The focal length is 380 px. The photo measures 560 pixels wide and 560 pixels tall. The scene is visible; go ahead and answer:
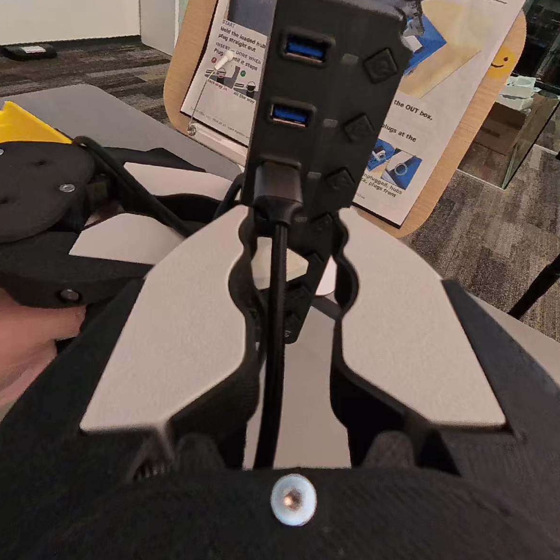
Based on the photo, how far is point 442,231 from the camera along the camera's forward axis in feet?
6.390

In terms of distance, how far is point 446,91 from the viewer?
0.308 meters

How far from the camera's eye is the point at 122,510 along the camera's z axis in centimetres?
5.4

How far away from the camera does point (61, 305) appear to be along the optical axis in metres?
0.140

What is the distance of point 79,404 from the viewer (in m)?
0.071

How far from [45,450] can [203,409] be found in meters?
0.024

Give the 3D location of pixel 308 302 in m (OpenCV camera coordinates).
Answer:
(0.015, 0.010, 0.200)

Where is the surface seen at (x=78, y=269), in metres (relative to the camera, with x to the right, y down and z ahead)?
(-0.069, -0.005, 0.137)

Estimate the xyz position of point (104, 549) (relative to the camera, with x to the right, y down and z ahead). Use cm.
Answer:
(-2.1, 3.1, 5.1)

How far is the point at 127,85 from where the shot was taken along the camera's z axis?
250.1 cm

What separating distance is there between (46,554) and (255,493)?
25mm

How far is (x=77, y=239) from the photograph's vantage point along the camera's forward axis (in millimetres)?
147

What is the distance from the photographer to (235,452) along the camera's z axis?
1.057 ft

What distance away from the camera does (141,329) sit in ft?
0.276
